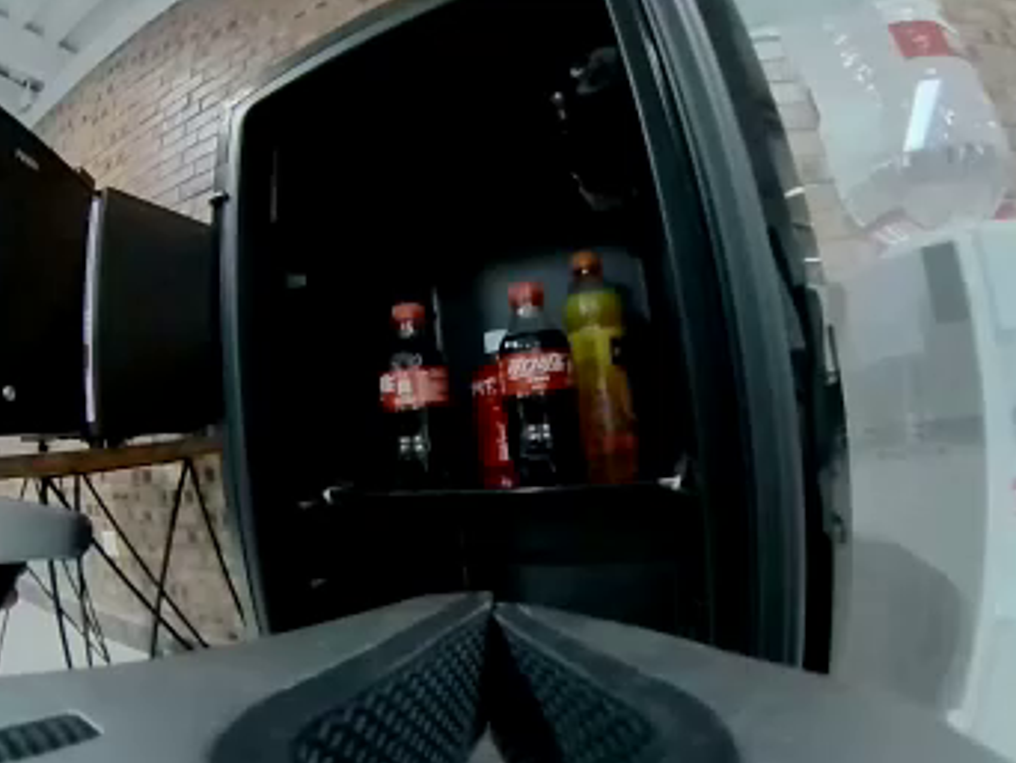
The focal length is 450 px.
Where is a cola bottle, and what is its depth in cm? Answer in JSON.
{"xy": [420, 375], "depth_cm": 37.7}
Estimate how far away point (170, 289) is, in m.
0.787
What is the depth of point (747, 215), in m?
0.132
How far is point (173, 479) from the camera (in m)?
1.133
